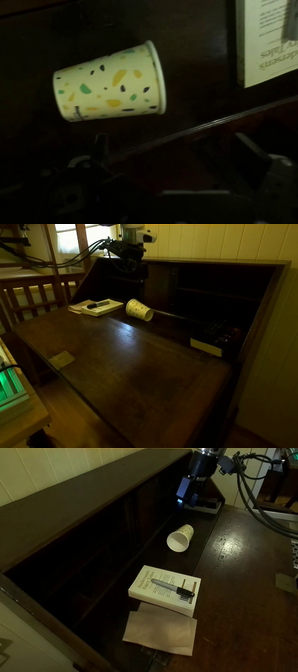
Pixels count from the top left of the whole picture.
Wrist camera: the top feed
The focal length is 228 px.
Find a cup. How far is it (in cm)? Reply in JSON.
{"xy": [109, 85], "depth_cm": 22.3}
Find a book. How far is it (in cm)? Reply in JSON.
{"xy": [270, 46], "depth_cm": 31.3}
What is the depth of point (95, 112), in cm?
23.9
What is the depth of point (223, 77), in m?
0.34
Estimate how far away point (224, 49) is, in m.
0.32
